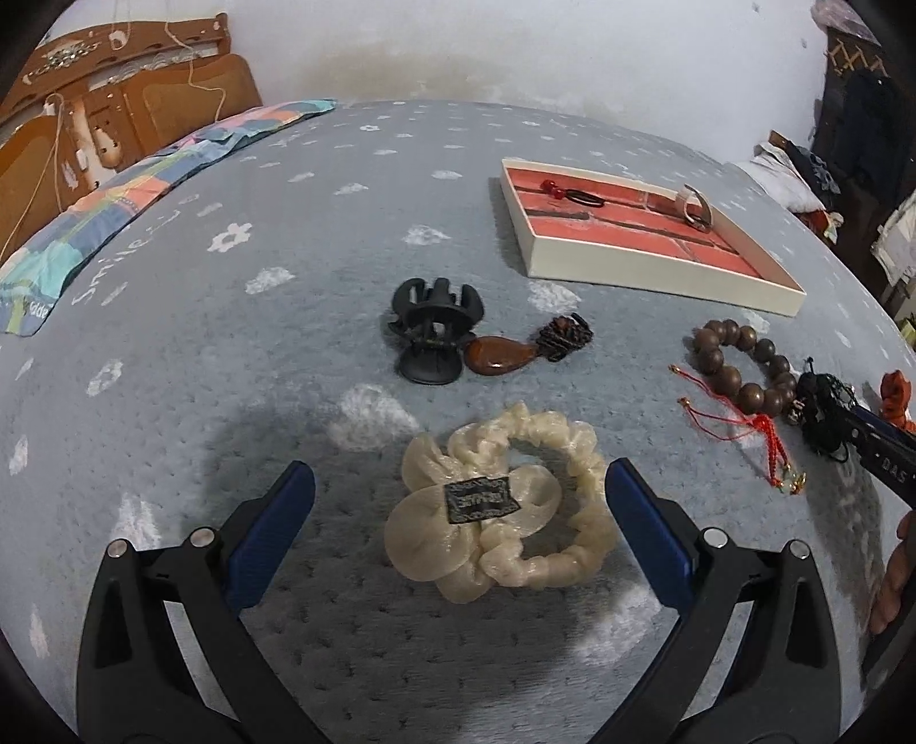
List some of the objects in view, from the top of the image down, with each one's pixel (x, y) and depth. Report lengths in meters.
black hair tie: [585, 198]; 0.386 m
shallow white box: [591, 270]; 0.245 m
black hair claw clip: [436, 327]; 0.169 m
cream fabric scrunchie: [464, 561]; 0.102 m

